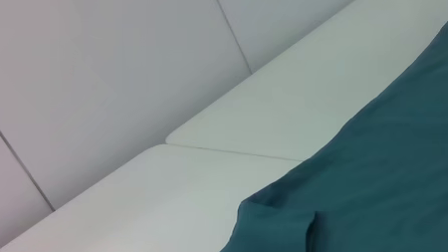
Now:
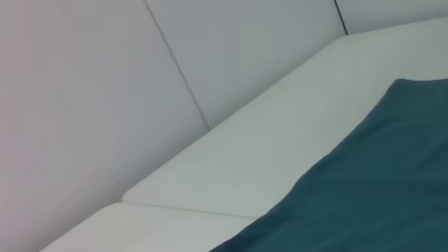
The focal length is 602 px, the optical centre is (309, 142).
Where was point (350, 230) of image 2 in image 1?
[401, 174]
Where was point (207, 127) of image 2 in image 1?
[249, 71]
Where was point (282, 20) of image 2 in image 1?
out of view
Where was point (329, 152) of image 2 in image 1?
[376, 96]
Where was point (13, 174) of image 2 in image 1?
[59, 114]
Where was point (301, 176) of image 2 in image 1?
[347, 120]
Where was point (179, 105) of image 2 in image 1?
[221, 47]
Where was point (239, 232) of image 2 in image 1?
[285, 174]
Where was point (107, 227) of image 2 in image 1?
[151, 168]
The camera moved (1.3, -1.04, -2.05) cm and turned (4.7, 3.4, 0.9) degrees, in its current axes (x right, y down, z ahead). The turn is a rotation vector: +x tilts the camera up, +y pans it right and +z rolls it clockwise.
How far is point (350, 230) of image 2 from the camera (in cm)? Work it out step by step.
In image 1: (401, 174)
Lens distortion: small
Corrected for the turn = (401, 174) rotated by (-4.7, -3.4, -0.9) degrees = (366, 222)
Parallax in x = 366 − 350 = 16 px
Pixels from centre = 366 − 309 = 57 px
Depth = (focal length × move right − pixels from centre × move ahead) ÷ parallax = (602 × 1.3 − 57 × (-2.05)) ÷ 16 = (782.6 − (-116.85)) ÷ 16 = 899.45 ÷ 16 = 56.2 cm
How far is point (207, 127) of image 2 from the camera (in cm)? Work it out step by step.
In image 1: (249, 71)
Lens distortion: small
Corrected for the turn = (249, 71) rotated by (-4.7, -3.4, -0.9) degrees = (212, 122)
Parallax in x = 212 − 207 = 5 px, too small to triangulate
Depth by eye ≈ 107.8 cm
